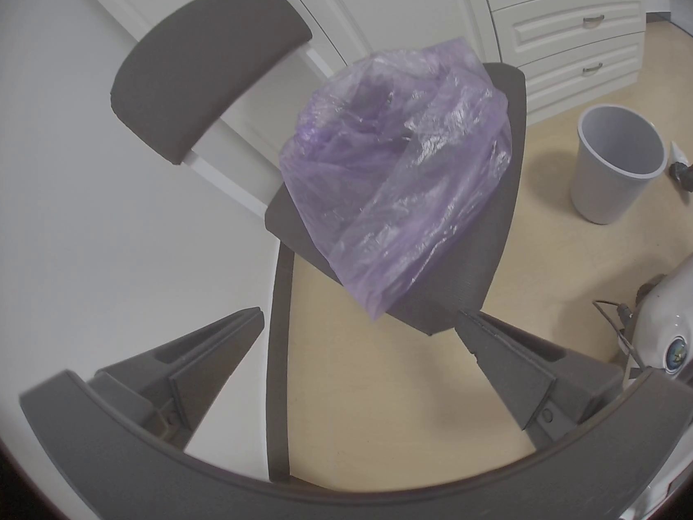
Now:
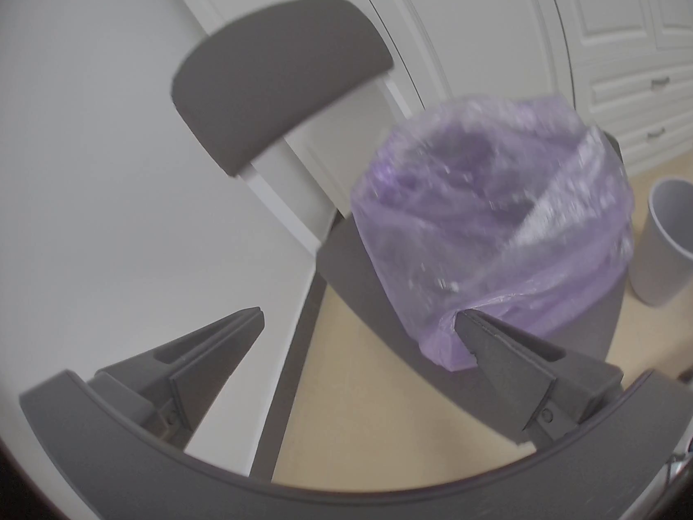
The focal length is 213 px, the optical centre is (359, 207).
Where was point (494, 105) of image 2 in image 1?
[399, 57]
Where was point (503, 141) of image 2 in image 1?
[400, 87]
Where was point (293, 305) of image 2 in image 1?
[266, 275]
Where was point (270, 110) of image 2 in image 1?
[200, 98]
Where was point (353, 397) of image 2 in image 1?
[336, 346]
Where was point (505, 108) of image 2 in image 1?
[409, 58]
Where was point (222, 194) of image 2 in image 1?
[177, 185]
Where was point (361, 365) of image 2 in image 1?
[338, 315]
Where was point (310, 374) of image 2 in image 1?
[296, 335]
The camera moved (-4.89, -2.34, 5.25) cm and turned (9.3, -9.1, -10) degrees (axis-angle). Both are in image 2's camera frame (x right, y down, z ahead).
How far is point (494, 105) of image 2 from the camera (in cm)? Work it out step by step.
In image 1: (399, 57)
Lens distortion: too large to triangulate
Depth by eye: about 26.0 cm
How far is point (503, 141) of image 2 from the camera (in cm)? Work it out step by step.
In image 1: (400, 87)
Lens distortion: too large to triangulate
Depth by eye: about 21.4 cm
